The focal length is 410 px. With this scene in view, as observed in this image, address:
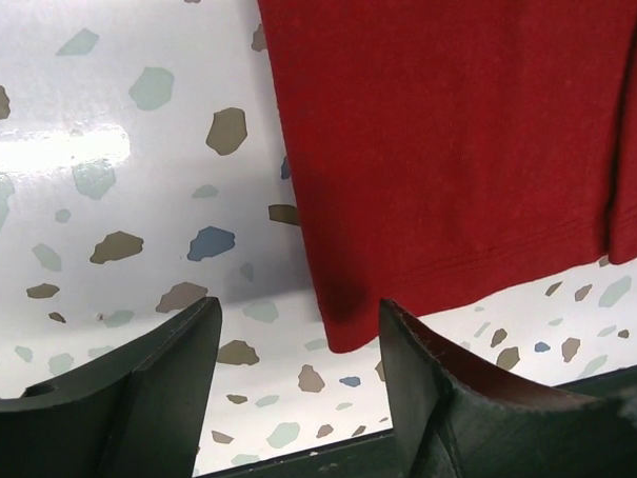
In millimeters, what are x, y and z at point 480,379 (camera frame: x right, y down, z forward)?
(31, 27, 77)

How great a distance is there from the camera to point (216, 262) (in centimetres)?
15.5

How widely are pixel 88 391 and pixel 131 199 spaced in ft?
0.264

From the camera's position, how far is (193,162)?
0.443 feet

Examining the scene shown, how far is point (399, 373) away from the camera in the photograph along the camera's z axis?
0.363 ft

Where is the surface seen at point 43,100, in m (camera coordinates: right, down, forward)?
(-0.079, -0.040, 0.117)

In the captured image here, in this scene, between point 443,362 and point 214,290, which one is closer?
point 443,362

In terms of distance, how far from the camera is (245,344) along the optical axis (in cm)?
17.8

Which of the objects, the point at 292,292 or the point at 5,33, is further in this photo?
the point at 292,292

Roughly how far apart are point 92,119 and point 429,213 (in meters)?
0.120

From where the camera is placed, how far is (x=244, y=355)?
181mm

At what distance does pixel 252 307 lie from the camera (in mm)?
169

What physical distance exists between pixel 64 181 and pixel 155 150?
30mm

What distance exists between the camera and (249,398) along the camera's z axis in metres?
0.195

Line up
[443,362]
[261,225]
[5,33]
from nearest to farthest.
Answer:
[443,362], [5,33], [261,225]

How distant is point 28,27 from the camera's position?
0.108 meters

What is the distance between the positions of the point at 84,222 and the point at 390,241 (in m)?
0.109

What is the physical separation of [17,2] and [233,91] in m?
0.058

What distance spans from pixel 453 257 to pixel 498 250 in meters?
0.021

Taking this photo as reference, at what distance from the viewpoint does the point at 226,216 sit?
0.147 meters

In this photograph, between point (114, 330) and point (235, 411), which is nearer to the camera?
point (114, 330)

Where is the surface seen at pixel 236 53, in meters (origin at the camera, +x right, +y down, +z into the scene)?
(-0.024, -0.055, 0.122)

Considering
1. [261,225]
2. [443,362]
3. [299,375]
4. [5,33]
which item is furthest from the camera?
[299,375]
